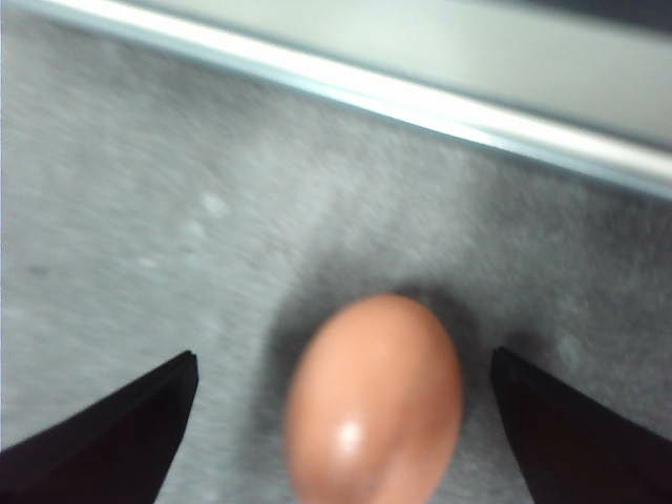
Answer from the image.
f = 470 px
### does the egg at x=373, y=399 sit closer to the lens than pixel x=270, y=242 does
yes

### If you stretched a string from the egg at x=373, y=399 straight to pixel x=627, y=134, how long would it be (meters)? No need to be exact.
Roughly 0.09 meters in a straight line.

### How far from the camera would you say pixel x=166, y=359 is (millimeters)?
158 millimeters or so.

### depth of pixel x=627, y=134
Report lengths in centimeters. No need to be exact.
Depth: 12 centimeters.

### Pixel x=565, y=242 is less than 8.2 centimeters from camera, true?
no

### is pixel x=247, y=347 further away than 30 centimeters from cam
no

